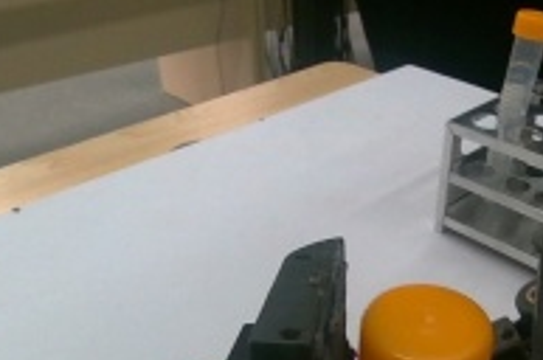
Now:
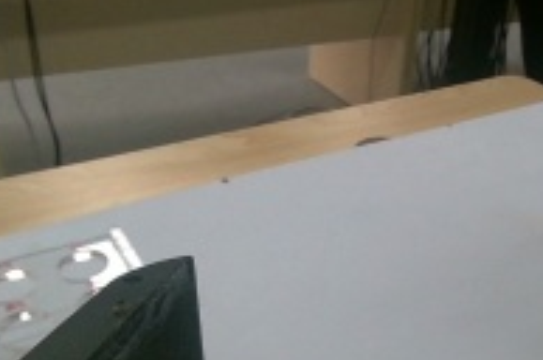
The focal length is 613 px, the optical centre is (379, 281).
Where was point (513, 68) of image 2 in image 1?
[360, 57]
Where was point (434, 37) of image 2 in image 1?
[285, 35]
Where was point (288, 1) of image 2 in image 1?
[118, 15]
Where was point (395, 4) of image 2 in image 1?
[233, 6]
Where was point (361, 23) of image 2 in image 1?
[201, 30]
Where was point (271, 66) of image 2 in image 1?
[120, 85]
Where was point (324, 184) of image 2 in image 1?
[127, 197]
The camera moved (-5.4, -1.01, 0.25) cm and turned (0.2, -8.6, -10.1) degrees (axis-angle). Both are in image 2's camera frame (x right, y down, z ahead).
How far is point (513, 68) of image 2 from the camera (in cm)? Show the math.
Match in image 1: (360, 57)
Lens distortion: small
Corrected for the turn = (360, 57) rotated by (-0.2, 8.6, 10.1) degrees = (492, 65)
Shift in x = 492 - 513 = -21 px
Pixels from centre = 492 - 379 = 113 px
Depth = (focal length * move right - pixels from centre * move ahead) / shift = (613 * (-5.4) - 113 * 0.25) / (-21) = (-3310.2 - 28.25) / (-21) = -3338.45 / (-21) = 159.0 cm
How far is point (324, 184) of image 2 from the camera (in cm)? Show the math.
Match in image 1: (127, 197)
Lens distortion: small
Corrected for the turn = (127, 197) rotated by (-0.2, 8.6, 10.1) degrees = (246, 170)
Shift in x = 246 - 324 = -78 px
Pixels from centre = 246 - 379 = -133 px
Depth = (focal length * move right - pixels from centre * move ahead) / shift = (613 * (-5.4) - (-133) * 0.25) / (-78) = (-3310.2 - (-33.25)) / (-78) = -3276.95 / (-78) = 42.0 cm
